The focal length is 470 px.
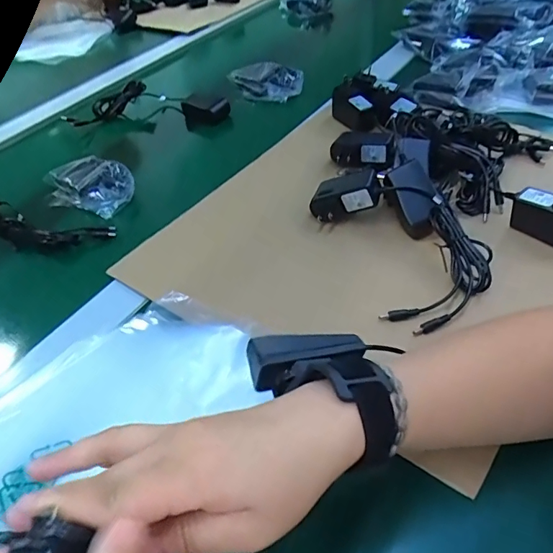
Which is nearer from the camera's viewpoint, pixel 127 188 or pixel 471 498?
pixel 471 498

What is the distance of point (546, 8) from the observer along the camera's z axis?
74.7 centimetres

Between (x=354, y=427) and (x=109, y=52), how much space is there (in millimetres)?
1236

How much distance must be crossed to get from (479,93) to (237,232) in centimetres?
41.6

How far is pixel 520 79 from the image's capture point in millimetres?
691

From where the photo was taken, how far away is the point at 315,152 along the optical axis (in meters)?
0.612

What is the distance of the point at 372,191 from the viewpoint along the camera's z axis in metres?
0.482

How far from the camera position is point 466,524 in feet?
0.980

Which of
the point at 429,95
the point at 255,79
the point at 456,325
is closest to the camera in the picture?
the point at 456,325

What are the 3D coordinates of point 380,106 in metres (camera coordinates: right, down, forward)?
(0.137, -0.223, 0.620)

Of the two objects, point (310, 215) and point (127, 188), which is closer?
point (310, 215)

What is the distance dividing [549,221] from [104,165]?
0.511m

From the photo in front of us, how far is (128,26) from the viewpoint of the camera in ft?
3.704

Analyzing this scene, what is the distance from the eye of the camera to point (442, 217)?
0.449m

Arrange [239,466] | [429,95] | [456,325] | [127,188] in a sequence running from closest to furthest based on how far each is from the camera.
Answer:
[239,466], [456,325], [127,188], [429,95]

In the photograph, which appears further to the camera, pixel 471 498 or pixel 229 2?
pixel 229 2

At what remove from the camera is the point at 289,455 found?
0.209 metres

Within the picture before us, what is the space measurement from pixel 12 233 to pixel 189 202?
474 millimetres

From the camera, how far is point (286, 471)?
0.670 ft

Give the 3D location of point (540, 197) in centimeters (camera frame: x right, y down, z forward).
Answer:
(25.7, -7.7, 45.9)

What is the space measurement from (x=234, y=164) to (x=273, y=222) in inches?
16.52

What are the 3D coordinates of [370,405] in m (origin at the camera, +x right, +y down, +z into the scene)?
(0.048, 0.066, 0.239)

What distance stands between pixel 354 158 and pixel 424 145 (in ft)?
0.291
